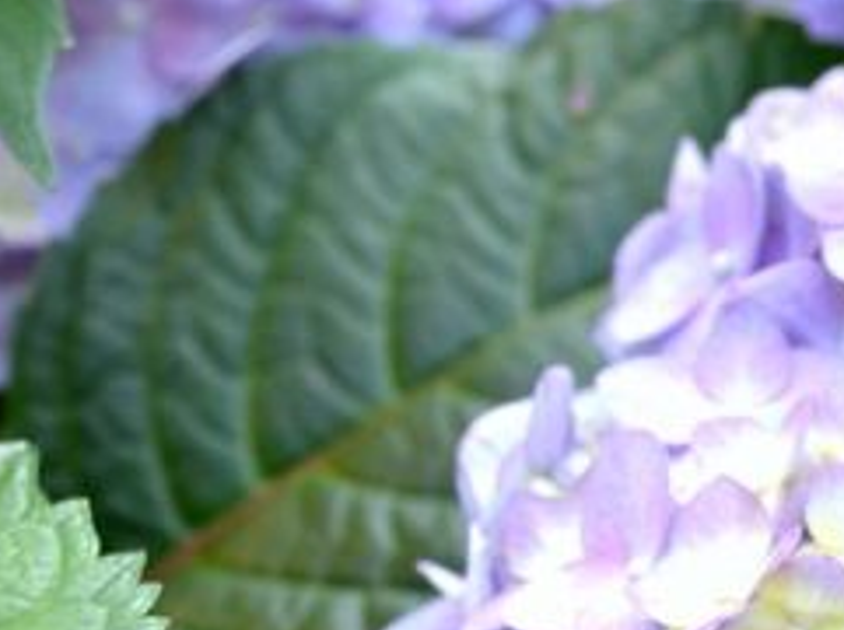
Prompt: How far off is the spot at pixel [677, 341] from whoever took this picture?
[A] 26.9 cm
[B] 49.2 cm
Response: B

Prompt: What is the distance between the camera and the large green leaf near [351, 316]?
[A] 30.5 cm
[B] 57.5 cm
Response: B

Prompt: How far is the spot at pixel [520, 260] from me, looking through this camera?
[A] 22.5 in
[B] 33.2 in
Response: A

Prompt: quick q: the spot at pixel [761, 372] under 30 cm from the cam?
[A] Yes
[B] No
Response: B

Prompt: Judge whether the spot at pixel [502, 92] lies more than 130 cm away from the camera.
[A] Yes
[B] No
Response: B

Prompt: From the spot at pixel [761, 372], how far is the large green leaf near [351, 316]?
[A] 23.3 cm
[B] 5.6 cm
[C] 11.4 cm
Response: C

